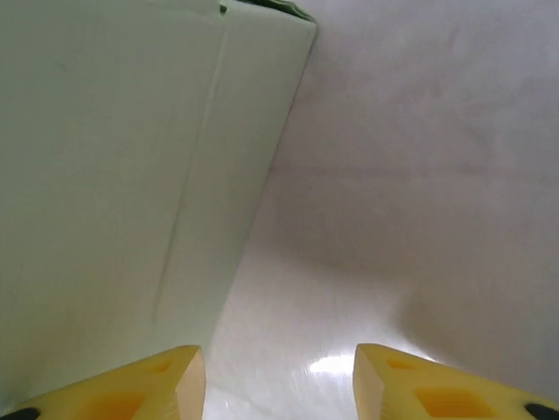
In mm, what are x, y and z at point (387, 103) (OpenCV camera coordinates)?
(25, -25, 93)

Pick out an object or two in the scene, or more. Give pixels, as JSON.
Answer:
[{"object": "box", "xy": [86, 175]}]

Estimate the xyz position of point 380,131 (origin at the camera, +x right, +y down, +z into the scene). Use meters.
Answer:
(0.024, -0.019, 0.095)

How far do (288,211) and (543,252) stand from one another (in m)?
0.06

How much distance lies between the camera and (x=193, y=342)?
129 millimetres

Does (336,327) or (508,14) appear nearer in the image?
(508,14)

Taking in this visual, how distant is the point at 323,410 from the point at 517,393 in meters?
0.07

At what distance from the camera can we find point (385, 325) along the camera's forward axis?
103 mm

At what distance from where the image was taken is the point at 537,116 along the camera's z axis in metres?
0.08

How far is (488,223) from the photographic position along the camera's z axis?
0.281ft

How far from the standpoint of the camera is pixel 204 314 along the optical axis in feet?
0.41

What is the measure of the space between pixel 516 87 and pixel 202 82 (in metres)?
0.06

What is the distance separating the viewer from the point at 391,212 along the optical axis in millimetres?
97

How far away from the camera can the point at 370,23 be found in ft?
0.30

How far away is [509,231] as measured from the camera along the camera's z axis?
84 mm

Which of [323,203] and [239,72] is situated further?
[323,203]

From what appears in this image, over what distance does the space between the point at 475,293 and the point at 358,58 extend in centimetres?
6.1
